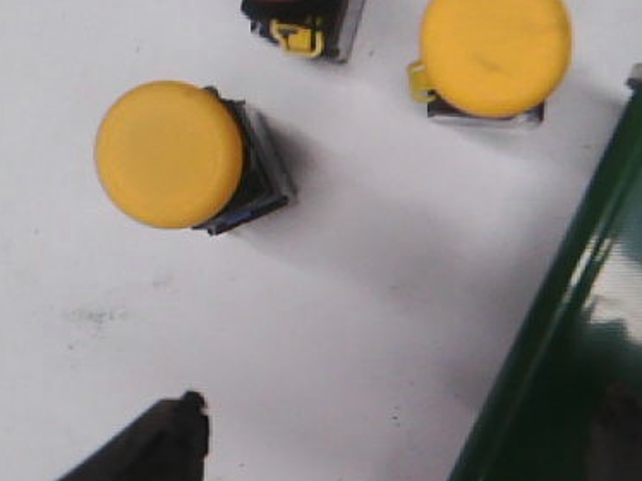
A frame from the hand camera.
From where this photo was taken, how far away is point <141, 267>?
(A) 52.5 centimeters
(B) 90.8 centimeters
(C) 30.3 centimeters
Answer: (C) 30.3 centimeters
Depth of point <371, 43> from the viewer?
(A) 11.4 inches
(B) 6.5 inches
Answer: (A) 11.4 inches
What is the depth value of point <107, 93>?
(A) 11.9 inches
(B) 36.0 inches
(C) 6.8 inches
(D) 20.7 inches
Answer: (A) 11.9 inches
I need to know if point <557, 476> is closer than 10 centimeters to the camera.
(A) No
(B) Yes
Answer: (A) No
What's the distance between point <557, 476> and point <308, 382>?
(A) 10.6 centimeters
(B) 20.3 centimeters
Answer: (A) 10.6 centimeters
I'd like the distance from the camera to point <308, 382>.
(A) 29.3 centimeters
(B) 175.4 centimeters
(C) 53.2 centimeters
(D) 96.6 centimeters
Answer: (A) 29.3 centimeters
